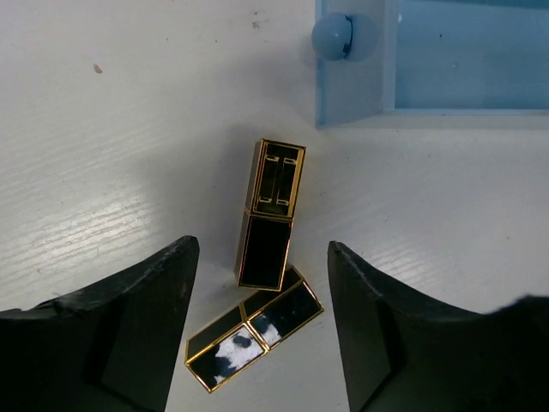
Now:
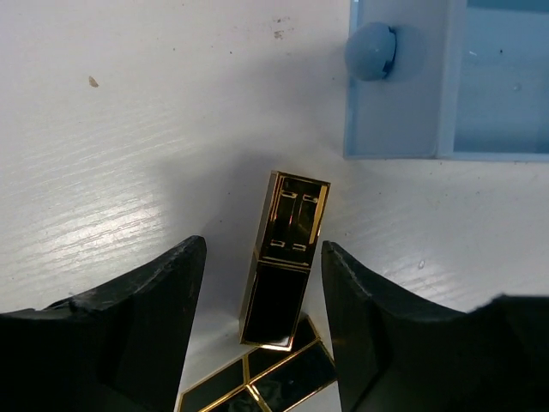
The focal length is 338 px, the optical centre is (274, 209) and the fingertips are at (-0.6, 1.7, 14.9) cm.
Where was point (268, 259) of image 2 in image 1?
[258, 213]
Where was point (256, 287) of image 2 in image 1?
[248, 238]
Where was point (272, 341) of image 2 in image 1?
[264, 284]
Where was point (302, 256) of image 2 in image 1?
[285, 209]
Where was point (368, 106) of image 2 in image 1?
[333, 82]
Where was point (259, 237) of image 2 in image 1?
[248, 197]
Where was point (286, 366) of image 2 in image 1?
[277, 303]
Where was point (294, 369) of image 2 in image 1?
[284, 306]
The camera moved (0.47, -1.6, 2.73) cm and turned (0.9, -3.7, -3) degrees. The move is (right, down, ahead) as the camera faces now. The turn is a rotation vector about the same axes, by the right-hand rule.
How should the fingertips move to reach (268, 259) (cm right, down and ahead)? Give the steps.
In image 1: (258, 213)
Lens distortion: small
Corrected for the turn = (258, 213) rotated by (-0.9, 3.7, 3) degrees = (280, 218)
Parallax in y = 218 - 259 = -41 px
Pixels from centre = 218 - 209 = 9 px
Depth = (focal length · move down - pixels from centre · move ahead) / parallax = (338 · (-1.6) - 9 · 2.73) / (-41) = (-540.8 - 24.57) / (-41) = -565.37 / (-41) = 13.8 cm
Right of the camera = (x - centre x) · depth / focal length = (268 - 274) · 13.8 / 338 = -0.2 cm
Down from the camera = (y - centre y) · depth / focal length = (259 - 209) · 13.8 / 338 = 2.0 cm
Offset = (right, down, depth) - fingertips = (-0.2, 2.0, 13.8) - (-0.6, 1.7, 14.9) = (0.4, 0.3, -1.1) cm
Would the fingertips close on that exact spot? yes
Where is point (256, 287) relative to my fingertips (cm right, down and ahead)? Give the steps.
In image 1: (248, 238)
Lens distortion: small
Corrected for the turn = (248, 238) rotated by (-0.9, 3.7, 3) degrees = (268, 242)
Parallax in y = 242 - 287 = -45 px
Pixels from centre = 242 - 209 = 33 px
Depth = (focal length · move down - pixels from centre · move ahead) / parallax = (338 · (-1.6) - 33 · 2.73) / (-45) = (-540.8 - 90.09) / (-45) = -630.89 / (-45) = 14.0 cm
Right of the camera = (x - centre x) · depth / focal length = (256 - 274) · 14.0 / 338 = -0.7 cm
Down from the camera = (y - centre y) · depth / focal length = (287 - 209) · 14.0 / 338 = 3.2 cm
Offset = (right, down, depth) - fingertips = (-0.7, 3.2, 14.0) - (-0.6, 1.7, 14.9) = (-0.1, 1.5, -0.9) cm
Would the fingertips close on that exact spot? yes
